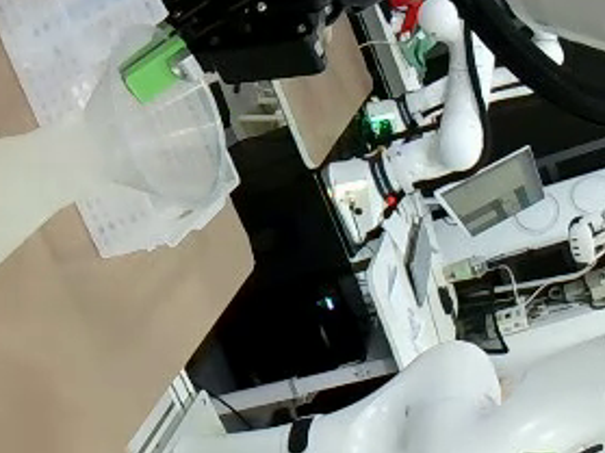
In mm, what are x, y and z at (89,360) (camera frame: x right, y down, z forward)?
(-175, 109, 622)

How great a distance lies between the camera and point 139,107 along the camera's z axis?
40.9 centimetres

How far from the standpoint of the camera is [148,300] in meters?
0.742

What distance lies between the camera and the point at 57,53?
623mm

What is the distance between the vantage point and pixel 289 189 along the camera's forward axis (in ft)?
6.304

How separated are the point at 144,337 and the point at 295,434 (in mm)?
250

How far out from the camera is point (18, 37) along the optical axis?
2.066 feet

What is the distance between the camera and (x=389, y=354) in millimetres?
2103

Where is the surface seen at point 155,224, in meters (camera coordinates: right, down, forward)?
(-0.125, -0.002, 0.658)

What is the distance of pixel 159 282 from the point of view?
0.768 meters

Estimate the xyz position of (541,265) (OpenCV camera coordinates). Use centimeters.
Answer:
(146.7, 23.2, 467.7)

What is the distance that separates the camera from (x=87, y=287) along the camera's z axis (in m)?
0.654

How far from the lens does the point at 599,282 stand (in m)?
4.570
